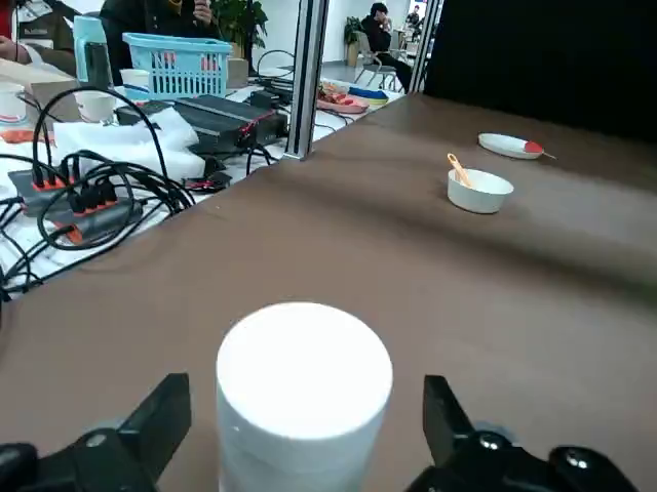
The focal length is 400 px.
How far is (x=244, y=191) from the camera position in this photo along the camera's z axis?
2.199 feet

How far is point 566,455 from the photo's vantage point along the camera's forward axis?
91mm

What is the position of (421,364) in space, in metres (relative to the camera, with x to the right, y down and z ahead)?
(0.087, 0.108, 0.381)

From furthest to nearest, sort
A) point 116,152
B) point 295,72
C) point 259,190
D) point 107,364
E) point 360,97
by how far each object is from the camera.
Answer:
point 360,97, point 295,72, point 259,190, point 116,152, point 107,364

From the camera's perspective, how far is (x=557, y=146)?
50.58 inches

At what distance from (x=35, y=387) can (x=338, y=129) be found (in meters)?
0.929

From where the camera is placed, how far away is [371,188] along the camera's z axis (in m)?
0.753

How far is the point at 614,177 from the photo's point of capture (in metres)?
1.041

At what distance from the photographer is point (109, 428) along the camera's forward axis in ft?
0.336

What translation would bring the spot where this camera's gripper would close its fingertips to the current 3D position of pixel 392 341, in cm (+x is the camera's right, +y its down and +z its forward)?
(7.1, 4.1, 24.8)

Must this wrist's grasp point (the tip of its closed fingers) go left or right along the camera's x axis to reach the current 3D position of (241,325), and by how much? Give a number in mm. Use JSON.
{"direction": "left", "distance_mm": 23}

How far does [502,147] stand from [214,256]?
3.046ft

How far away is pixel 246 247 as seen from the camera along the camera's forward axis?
519 mm

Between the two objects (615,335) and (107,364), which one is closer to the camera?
(107,364)

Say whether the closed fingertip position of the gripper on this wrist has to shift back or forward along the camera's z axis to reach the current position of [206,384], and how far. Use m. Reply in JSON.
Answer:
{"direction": "forward", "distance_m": 0.173}

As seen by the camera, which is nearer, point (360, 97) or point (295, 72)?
point (295, 72)

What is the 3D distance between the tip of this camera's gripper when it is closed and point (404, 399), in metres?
0.215

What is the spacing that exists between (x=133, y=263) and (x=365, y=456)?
0.410m

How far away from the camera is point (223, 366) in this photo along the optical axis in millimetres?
126

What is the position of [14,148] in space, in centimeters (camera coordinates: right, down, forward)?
(-55.2, -18.2, 69.1)

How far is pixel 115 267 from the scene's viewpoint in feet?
1.476

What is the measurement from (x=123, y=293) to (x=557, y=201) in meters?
0.819

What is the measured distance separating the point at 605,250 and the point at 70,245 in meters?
0.784

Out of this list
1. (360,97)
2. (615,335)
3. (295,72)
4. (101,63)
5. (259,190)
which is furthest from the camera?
(360,97)

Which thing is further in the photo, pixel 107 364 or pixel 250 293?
pixel 250 293

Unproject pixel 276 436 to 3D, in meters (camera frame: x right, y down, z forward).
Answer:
(-0.015, 0.050, 0.108)

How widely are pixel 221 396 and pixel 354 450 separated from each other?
4.3 cm
